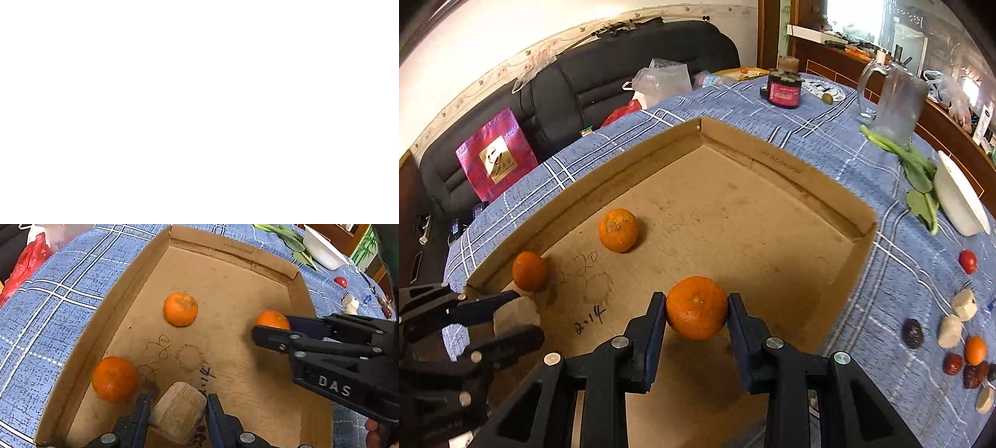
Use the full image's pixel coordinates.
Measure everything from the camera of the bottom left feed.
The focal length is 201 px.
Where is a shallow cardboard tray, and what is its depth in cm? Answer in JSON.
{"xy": [130, 284], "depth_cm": 18.9}
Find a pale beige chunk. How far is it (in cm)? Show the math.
Location: (179, 413)
Endpoints: (158, 400), (199, 424)
Span in pixels = sqrt((199 - 158)^2 + (424 - 400)^2) = 48 px
Actual span: about 2.6 cm
Distance from the camera = focal length * actual span / span in pixels = 201 * 2.6 / 48 = 10.9 cm
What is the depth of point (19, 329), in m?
0.152
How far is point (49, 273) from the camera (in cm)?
20.0
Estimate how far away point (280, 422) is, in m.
0.153
